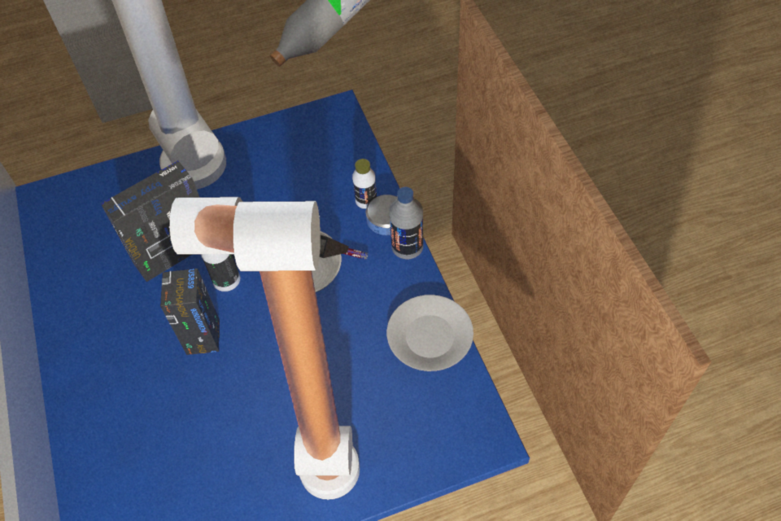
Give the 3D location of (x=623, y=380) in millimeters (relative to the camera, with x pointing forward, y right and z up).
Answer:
(1616, 463, -238)

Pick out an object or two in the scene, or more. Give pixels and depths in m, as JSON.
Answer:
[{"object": "box", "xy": [150, 218], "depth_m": 1.519}, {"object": "plate", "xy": [429, 333], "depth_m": 1.539}]

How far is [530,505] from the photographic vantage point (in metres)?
2.092

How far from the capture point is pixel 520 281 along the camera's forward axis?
6.739ft

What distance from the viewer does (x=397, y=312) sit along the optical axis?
1.550 meters

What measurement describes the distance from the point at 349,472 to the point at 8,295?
2.352ft

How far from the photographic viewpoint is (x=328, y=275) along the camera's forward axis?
1.612 meters

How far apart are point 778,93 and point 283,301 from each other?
2484 millimetres

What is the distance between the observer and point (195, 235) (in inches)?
42.95

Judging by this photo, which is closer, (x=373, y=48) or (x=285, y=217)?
(x=285, y=217)

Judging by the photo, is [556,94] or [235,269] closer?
[235,269]

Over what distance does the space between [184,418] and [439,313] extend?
50.9 cm

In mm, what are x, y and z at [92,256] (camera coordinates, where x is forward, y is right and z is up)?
(1676, -614, 9)

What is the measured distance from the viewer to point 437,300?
1.563 meters

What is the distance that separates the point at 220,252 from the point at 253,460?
46.9 centimetres

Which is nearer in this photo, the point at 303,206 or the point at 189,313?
the point at 303,206

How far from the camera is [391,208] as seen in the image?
5.086 feet

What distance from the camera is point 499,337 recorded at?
236.5cm
